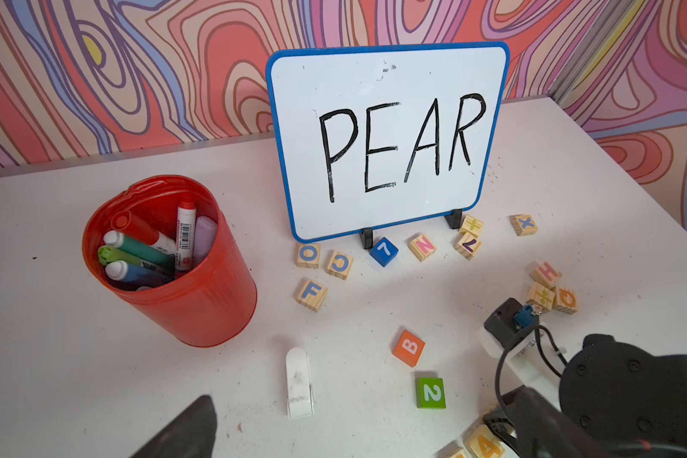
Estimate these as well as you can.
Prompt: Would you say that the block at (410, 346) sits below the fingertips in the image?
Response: No.

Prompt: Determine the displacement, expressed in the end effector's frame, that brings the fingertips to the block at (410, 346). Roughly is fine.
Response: In the gripper's own frame, the offset from the fingertips to the block at (410, 346) is 7 cm right, 17 cm down and 20 cm forward.

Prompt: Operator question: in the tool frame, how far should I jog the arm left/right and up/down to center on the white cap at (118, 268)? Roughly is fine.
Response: In the gripper's frame, pointing the fingers straight at the white cap at (118, 268) calls for a shift of 19 cm left and 3 cm down.

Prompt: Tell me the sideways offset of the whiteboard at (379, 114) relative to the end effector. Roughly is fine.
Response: The horizontal offset in the image from the tool tip to the whiteboard at (379, 114) is 3 cm right.

